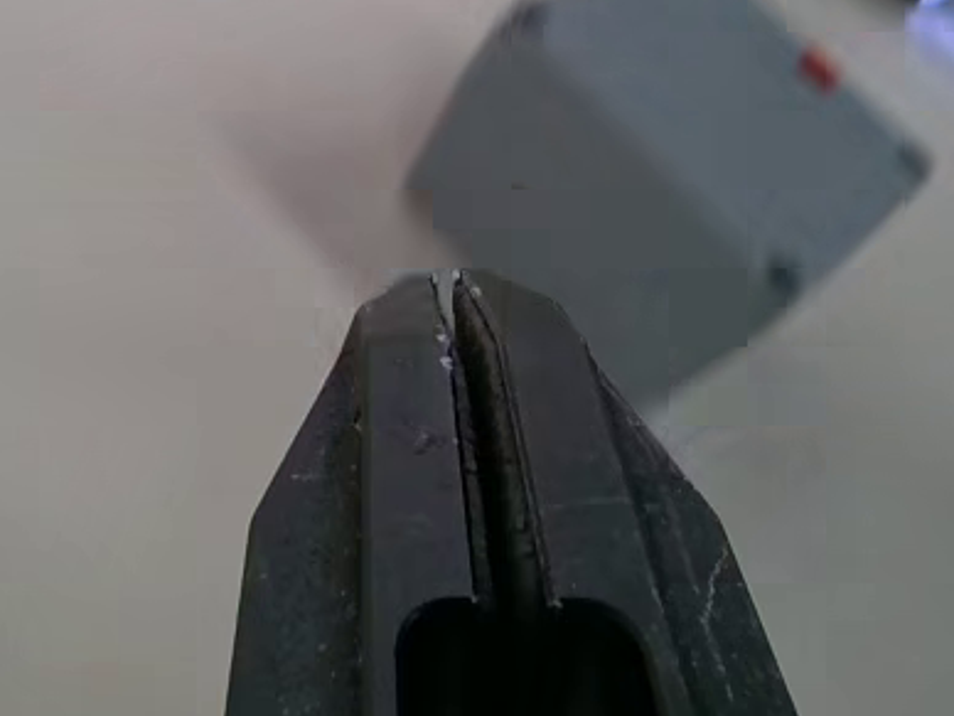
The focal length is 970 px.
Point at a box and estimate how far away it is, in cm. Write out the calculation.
Pixel: (667, 156)
Edges: (500, 24), (795, 299)
Apparent size = sqrt((795 - 500)^2 + (299 - 24)^2) = 403 px
Physical size ≈ 7.3 cm
Distance from the camera = focal length * physical size / apparent size = 970 * 7.3 / 403 = 17.6 cm
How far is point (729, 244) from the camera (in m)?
0.171
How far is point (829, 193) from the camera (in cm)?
18.8
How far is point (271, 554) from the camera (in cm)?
6.4
